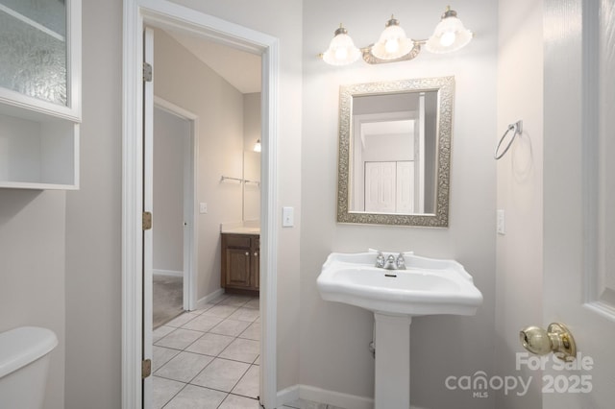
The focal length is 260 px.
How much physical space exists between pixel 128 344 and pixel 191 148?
2174 mm

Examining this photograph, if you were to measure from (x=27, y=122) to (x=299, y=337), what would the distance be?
1.68m

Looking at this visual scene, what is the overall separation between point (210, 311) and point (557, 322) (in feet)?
9.96

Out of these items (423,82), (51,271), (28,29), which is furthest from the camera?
(423,82)

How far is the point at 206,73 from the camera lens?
119 inches

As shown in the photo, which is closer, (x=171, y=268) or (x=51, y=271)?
(x=51, y=271)

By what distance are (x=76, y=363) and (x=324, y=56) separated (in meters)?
1.94

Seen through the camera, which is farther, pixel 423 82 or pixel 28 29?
pixel 423 82

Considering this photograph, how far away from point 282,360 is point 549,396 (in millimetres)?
1358

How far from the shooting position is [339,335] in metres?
1.59

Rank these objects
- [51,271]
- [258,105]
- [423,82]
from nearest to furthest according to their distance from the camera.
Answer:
[51,271] < [423,82] < [258,105]

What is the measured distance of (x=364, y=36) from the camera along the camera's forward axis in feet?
5.15

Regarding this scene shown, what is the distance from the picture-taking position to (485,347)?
4.59ft

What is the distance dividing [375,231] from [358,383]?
92cm

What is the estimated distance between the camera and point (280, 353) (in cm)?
157

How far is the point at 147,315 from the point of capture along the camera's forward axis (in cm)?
134

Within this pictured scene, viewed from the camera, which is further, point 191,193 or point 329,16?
point 191,193

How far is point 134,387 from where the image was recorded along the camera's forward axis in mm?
1209

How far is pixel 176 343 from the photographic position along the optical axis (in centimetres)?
226

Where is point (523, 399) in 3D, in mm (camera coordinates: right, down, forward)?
(953, 864, 1133)

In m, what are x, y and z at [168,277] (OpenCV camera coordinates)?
(-2.16, 1.14, 3.99)

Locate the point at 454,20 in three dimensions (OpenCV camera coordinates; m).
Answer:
(0.74, -0.92, 1.29)

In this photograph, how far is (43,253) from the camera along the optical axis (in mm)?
1016
